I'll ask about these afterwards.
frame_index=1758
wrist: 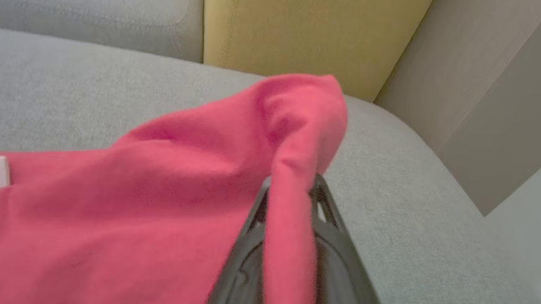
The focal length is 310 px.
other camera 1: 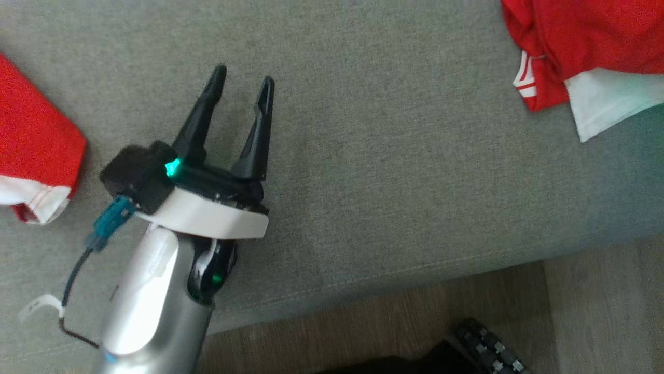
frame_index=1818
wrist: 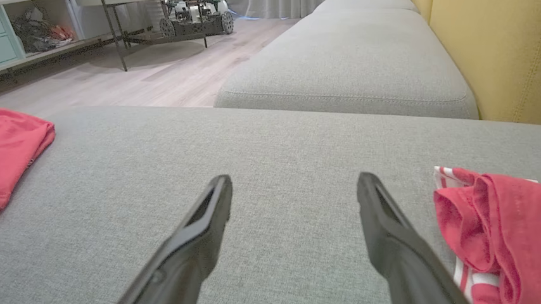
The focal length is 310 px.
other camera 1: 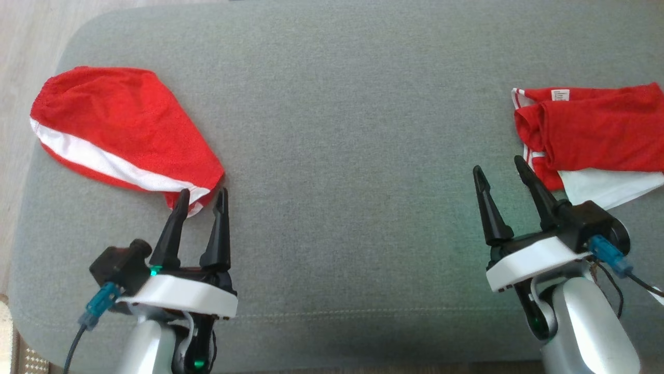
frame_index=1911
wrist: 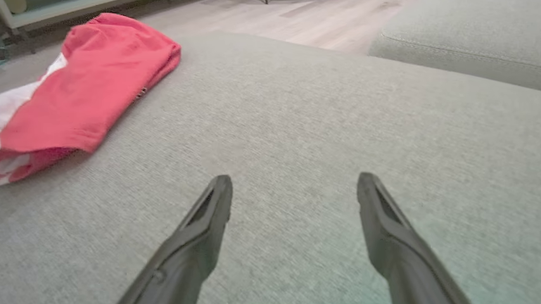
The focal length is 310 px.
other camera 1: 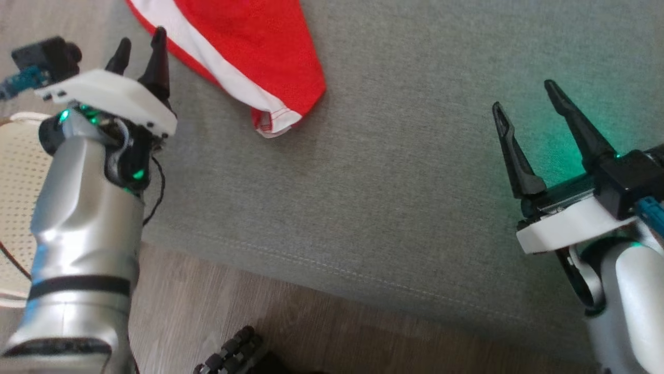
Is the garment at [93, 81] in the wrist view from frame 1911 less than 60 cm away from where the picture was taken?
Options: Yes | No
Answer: Yes
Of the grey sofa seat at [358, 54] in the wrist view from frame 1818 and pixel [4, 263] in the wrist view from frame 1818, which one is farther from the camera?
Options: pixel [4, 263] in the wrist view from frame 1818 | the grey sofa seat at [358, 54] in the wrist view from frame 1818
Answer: the grey sofa seat at [358, 54] in the wrist view from frame 1818
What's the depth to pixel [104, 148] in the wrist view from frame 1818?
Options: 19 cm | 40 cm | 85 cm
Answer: 40 cm
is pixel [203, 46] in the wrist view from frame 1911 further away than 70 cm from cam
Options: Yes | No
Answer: No
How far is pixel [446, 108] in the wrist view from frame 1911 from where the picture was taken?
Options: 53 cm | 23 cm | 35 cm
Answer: 23 cm
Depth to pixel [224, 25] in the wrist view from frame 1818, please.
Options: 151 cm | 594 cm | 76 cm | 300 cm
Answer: 300 cm
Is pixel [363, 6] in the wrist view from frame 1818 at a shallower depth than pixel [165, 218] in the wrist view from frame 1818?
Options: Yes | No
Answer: No
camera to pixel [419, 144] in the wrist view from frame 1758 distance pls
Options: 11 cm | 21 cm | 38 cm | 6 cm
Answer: 38 cm
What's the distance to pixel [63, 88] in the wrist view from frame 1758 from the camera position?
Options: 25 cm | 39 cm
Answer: 25 cm
